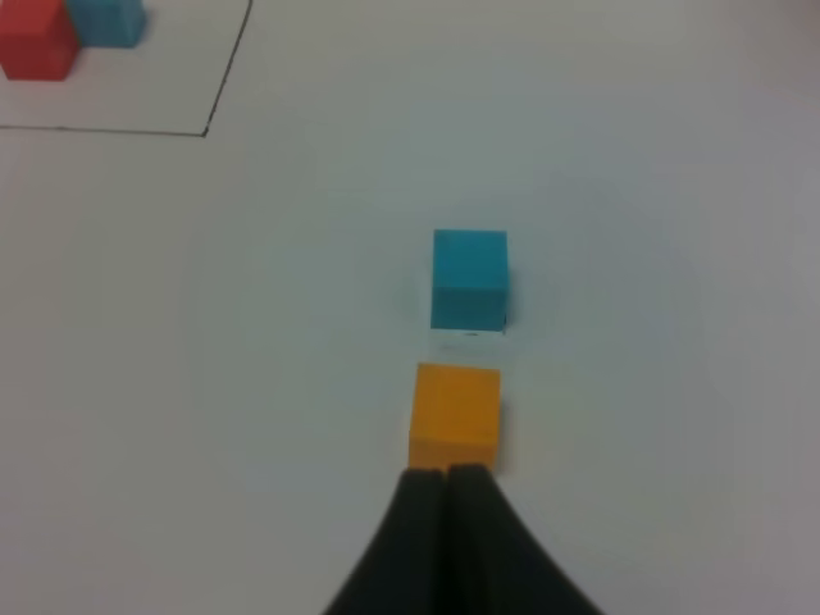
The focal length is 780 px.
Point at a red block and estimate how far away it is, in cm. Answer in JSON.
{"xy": [39, 37], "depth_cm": 51.2}
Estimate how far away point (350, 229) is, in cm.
47.5
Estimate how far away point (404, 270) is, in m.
0.46
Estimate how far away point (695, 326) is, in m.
0.44
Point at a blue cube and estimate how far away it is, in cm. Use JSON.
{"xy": [470, 272], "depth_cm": 41.0}
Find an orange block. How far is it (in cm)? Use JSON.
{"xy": [456, 404], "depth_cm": 36.3}
